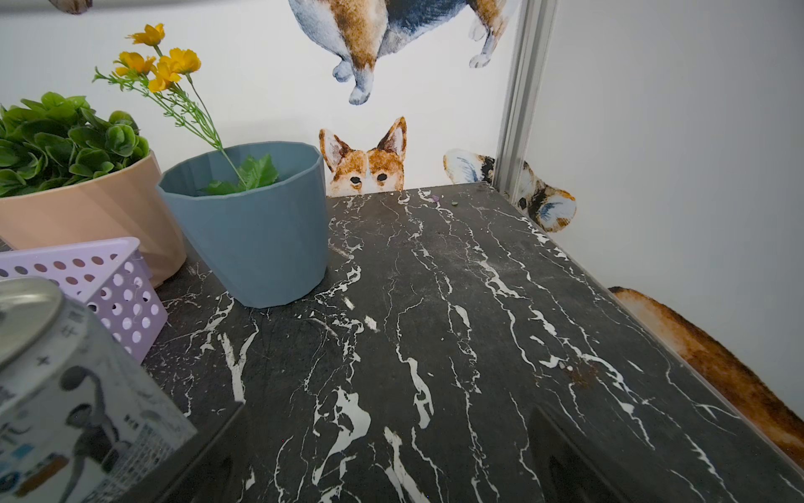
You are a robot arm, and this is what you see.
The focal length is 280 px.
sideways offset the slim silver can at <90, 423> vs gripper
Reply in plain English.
3.8 inches left, approximately.
